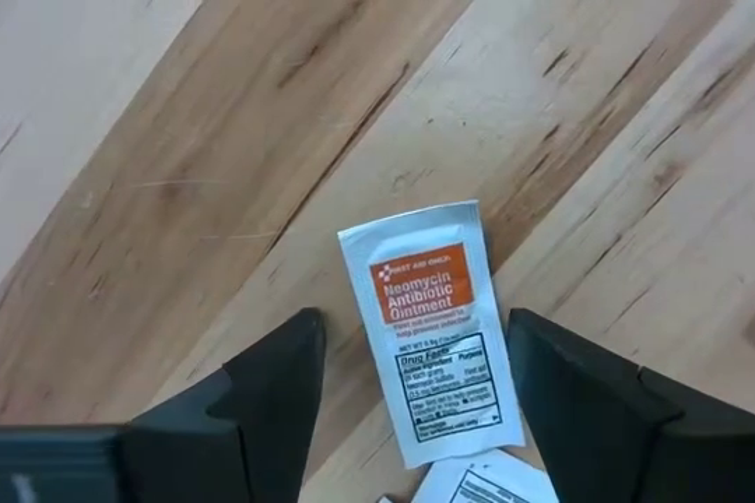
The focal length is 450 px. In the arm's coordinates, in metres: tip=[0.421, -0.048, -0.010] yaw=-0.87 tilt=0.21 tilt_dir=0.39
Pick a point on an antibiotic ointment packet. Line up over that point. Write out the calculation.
Antibiotic ointment packet: pixel (434, 331)
Spot straight below the gripper: (421, 334)
Offset right in the picture: about -0.001 m
Offset up in the picture: about 0.007 m
Picture right, in the arm's axes = (cos(yaw), sin(yaw)) = (cos(-0.87), sin(-0.87)) = (0.645, -0.764)
Picture up, in the arm's axes = (-sin(yaw), cos(yaw)) = (0.764, 0.645)
Move = offset right * picture right + offset up * picture up = -0.001 * (0.645, -0.764) + 0.007 * (0.764, 0.645) = (0.005, 0.005) m
Goal = tip + move = (0.421, -0.048) + (0.005, 0.005) = (0.426, -0.043) m
Length of the move = sqrt(0.005^2 + 0.005^2) = 0.007 m
Lined up before the move (within 0.02 m)? 0.007 < 0.02, so yes
